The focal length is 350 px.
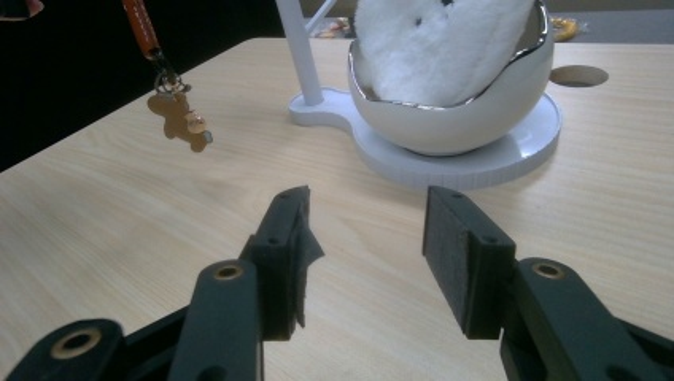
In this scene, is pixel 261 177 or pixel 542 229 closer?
pixel 542 229

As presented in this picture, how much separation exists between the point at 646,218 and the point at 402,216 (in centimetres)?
13.9

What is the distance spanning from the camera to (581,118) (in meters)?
0.282

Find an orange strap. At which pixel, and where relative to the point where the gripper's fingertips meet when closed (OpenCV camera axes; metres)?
(140,24), offset (-0.142, -0.120, 0.122)

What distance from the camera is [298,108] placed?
0.364m

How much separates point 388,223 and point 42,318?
9.57 inches

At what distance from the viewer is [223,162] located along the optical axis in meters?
0.337

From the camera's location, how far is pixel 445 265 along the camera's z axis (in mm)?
85

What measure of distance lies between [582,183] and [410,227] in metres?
0.118

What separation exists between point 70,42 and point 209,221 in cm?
63.3

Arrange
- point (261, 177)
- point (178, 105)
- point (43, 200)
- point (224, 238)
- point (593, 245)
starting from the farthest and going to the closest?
1. point (43, 200)
2. point (261, 177)
3. point (178, 105)
4. point (224, 238)
5. point (593, 245)

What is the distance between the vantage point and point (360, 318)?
0.187 meters

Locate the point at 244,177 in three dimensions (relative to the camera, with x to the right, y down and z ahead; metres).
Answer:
(-0.083, -0.012, 0.312)

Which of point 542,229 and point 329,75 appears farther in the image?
point 329,75

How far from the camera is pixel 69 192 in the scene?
0.351 m

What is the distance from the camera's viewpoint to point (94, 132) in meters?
0.459

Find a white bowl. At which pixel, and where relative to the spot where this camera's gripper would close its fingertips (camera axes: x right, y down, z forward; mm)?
(477, 111), offset (73, -52, 88)

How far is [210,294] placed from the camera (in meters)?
0.063

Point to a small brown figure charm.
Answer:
(178, 118)

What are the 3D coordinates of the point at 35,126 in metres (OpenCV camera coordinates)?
(-0.562, -0.120, 0.641)
